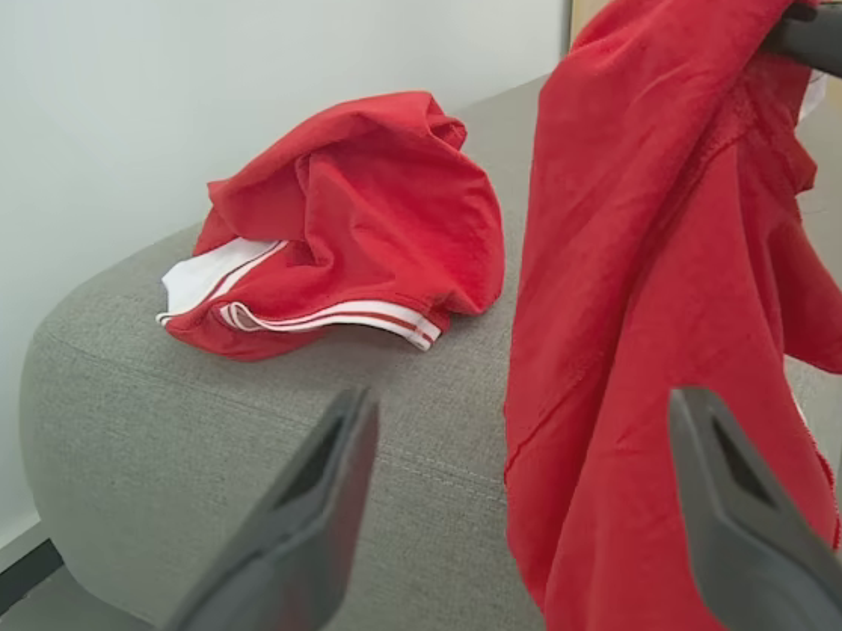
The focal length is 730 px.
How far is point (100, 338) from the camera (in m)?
0.48
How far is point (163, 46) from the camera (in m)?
0.68
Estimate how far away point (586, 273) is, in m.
0.24
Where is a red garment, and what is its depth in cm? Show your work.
Pixel: (352, 234)
Opposite edges: (321, 114), (334, 324)
Size in the image = √((334 - 321)² + (324 - 114)²) = 210 px
Actual size ≈ 12.5 cm
Distance from the camera = focal length · actual size / size in the image = 730 · 12.5 / 210 = 43.5 cm
